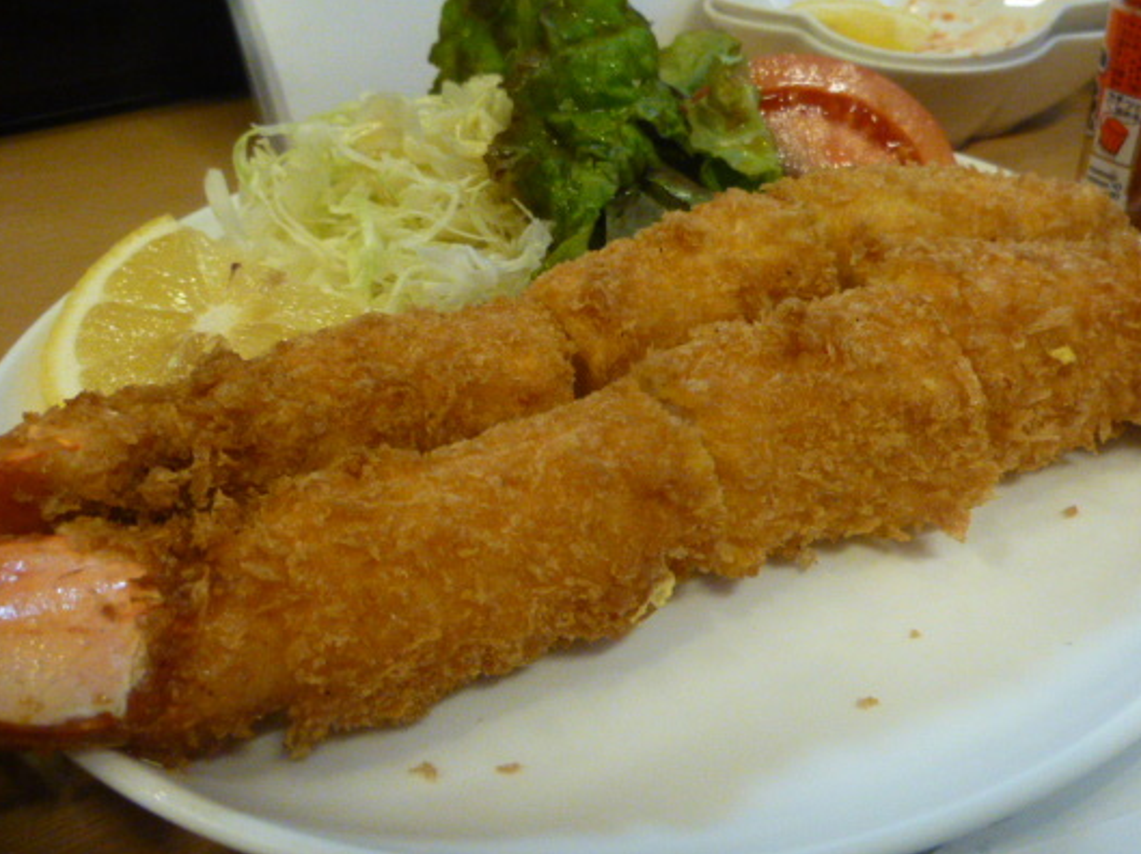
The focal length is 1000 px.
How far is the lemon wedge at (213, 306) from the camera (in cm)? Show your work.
Edges: (39, 393), (358, 306)
Actual span ≈ 6.5 cm
Span in the image = sqrt((358 - 39)^2 + (393 - 306)^2) = 331 px
Depth = focal length * actual span / span in the image = 1000 * 6.5 / 331 = 19.6 cm
